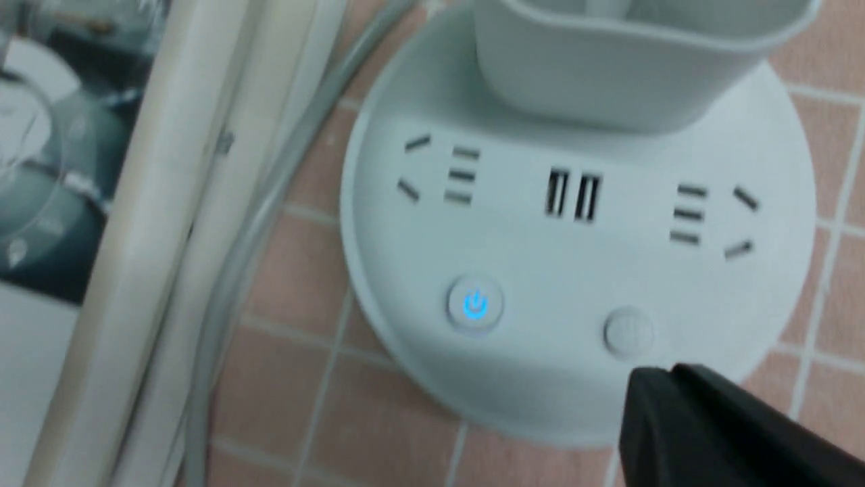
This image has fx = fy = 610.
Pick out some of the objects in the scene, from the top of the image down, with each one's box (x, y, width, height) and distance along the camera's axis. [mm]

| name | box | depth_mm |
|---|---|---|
| gray cable | [184, 0, 232, 487] | 203 |
| white plastic frame | [25, 0, 239, 487] | 183 |
| white plastic frame | [112, 0, 235, 487] | 207 |
| white round electronic device | [341, 6, 475, 440] | 171 |

